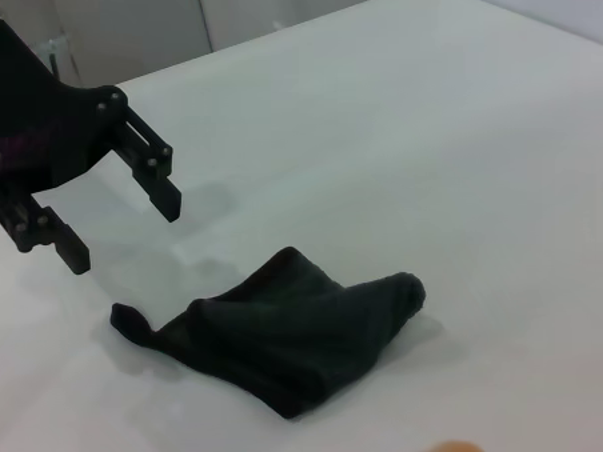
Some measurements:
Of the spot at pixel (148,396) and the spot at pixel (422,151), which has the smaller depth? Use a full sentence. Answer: Of the spot at pixel (148,396) and the spot at pixel (422,151), the lower depth value goes to the spot at pixel (148,396).
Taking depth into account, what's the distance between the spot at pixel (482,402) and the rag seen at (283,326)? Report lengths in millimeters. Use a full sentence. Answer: Measured in 3D, the distance from the spot at pixel (482,402) to the rag seen at (283,326) is 103 mm.
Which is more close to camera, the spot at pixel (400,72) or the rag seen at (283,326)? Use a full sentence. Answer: Between the spot at pixel (400,72) and the rag seen at (283,326), the lens is nearest to the rag seen at (283,326).
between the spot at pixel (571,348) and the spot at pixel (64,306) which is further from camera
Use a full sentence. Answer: Between the spot at pixel (571,348) and the spot at pixel (64,306), the more distant from the lens is the spot at pixel (64,306).
